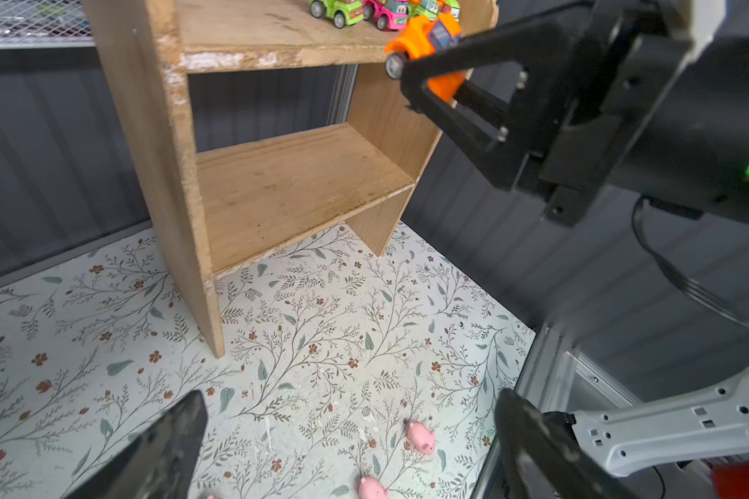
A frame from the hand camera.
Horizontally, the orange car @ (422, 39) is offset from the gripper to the right.
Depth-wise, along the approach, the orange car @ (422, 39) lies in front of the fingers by 11.6 centimetres.
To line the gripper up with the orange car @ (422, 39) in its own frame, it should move 4.0 centimetres right and 10.7 centimetres up.
